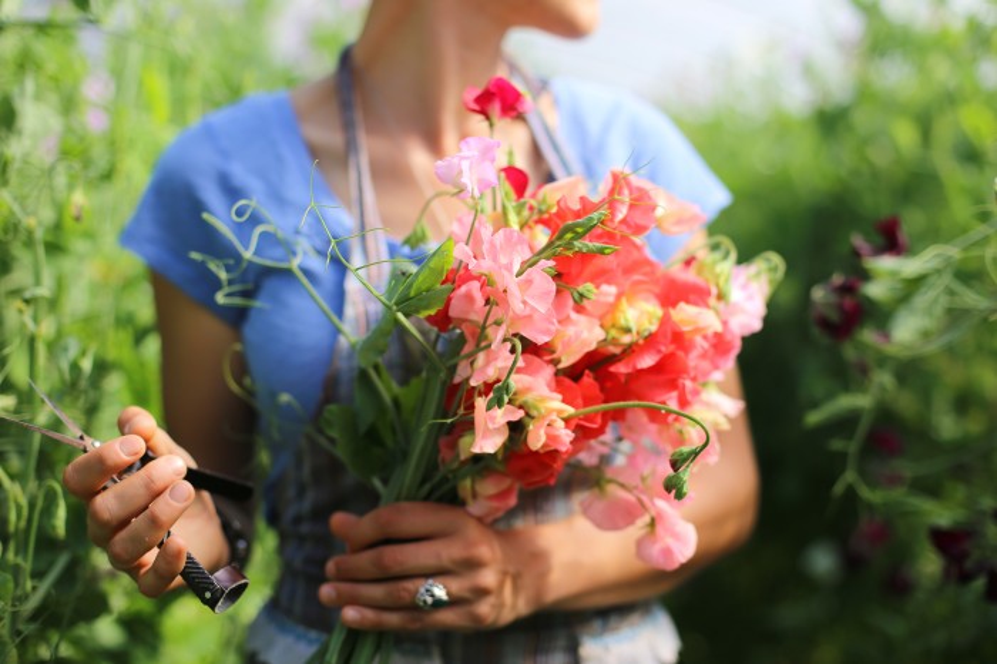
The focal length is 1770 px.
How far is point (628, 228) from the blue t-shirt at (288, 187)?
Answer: around 0.32 m
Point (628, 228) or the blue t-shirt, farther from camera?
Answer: the blue t-shirt
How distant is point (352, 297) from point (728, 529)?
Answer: around 0.34 m
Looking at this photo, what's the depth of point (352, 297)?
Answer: around 1.23 m
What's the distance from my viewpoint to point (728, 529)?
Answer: around 1.33 m
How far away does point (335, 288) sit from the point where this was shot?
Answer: around 1.24 m
